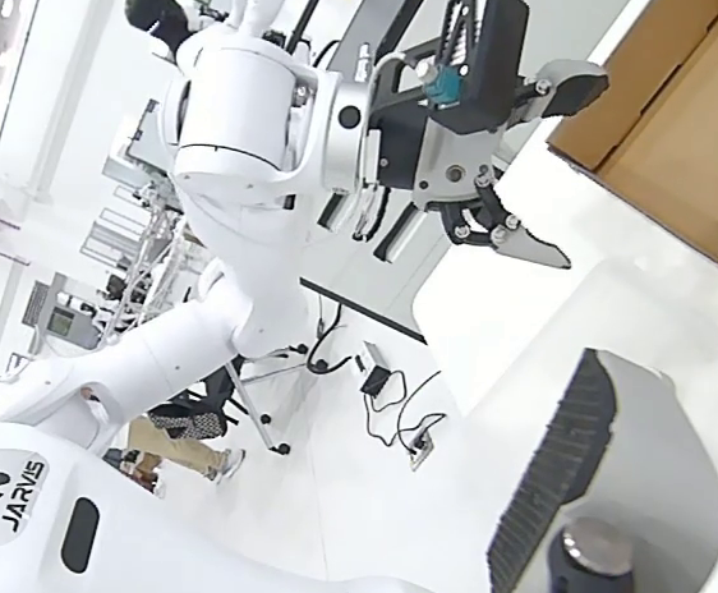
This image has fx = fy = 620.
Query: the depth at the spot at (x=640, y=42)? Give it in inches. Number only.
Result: 27.3
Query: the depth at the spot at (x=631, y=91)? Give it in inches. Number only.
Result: 27.9
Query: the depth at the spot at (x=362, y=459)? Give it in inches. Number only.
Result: 101.5
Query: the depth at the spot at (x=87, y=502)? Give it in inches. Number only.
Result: 17.1
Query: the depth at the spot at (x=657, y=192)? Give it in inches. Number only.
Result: 25.5
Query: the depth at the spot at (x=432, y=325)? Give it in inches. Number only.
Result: 35.9
